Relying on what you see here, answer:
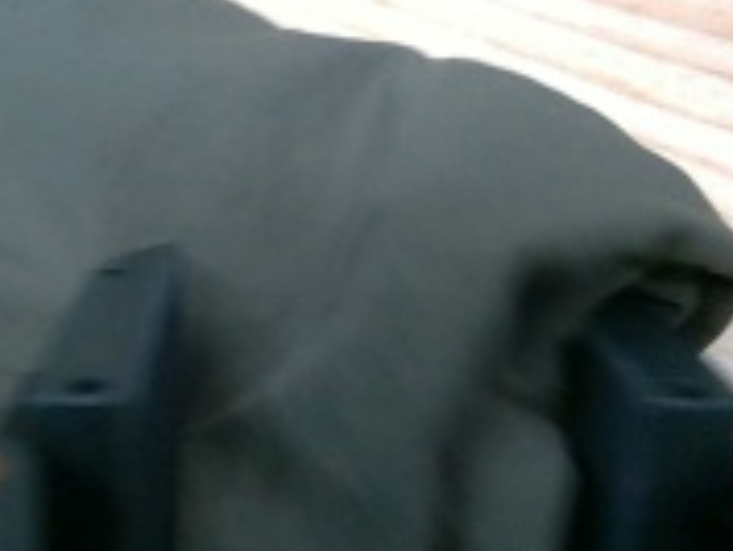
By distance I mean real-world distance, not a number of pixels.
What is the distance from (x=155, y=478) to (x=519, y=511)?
3.3cm

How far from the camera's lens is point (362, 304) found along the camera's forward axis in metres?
0.09

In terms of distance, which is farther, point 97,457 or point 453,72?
point 453,72

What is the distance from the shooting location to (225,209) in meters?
0.10

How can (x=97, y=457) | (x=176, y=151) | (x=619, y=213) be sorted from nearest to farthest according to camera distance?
(x=97, y=457)
(x=619, y=213)
(x=176, y=151)

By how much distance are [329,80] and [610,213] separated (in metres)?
0.04

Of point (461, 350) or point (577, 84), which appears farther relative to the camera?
point (577, 84)

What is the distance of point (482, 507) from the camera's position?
83mm

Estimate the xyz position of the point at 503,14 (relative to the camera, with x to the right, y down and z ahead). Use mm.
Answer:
(21, -42, 149)

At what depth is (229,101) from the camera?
116mm

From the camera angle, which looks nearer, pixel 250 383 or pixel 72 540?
pixel 72 540

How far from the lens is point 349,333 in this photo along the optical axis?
0.09 meters

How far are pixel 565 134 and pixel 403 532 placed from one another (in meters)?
0.04

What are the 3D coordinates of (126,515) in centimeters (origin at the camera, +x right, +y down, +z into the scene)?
(-1.9, 1.9, 6.9)

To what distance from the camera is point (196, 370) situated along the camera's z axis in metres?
0.09

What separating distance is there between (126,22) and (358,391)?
79 mm

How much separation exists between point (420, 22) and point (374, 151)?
0.182ft

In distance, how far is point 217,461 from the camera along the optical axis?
86mm

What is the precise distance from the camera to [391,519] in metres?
0.08

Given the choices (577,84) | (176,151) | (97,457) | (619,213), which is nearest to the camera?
(97,457)

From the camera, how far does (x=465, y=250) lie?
3.51 inches

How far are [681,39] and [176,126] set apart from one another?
0.08 m

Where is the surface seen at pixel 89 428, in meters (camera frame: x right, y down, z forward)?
(-0.022, 0.012, 0.068)
